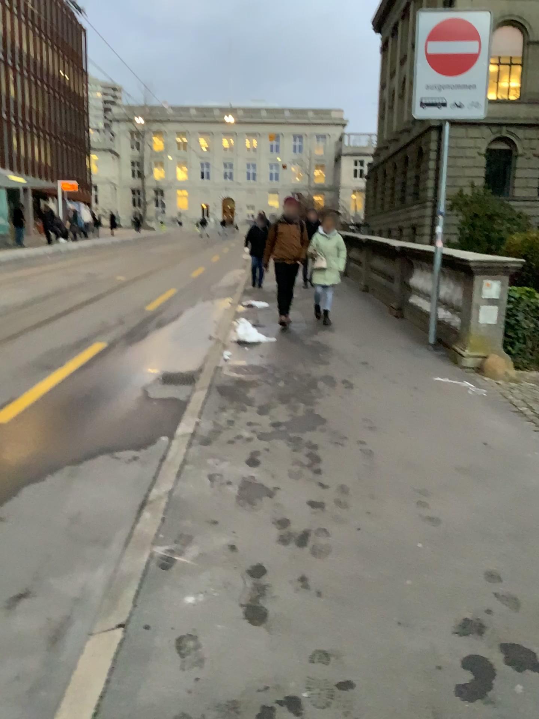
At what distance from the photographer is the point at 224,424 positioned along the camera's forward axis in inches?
175

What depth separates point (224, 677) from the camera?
200 cm

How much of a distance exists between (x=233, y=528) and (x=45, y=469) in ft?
5.12

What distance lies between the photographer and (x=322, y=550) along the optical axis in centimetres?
275

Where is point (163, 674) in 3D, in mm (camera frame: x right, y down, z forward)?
(-356, 1088, 2018)

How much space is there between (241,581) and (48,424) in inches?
104

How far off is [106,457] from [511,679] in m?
2.84

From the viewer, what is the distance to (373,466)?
144 inches

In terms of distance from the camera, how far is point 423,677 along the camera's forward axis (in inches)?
78.2

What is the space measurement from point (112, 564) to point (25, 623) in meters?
0.46

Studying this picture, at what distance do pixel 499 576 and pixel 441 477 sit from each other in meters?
0.99

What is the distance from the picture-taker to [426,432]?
4203 millimetres

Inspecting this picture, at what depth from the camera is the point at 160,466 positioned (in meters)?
3.87

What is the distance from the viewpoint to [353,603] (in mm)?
2363

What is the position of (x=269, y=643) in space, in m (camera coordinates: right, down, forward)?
(0.00, 1.05, 2.15)

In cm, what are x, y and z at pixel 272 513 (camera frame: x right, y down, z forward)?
(2, 84, 310)

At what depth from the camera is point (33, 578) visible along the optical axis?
269 cm
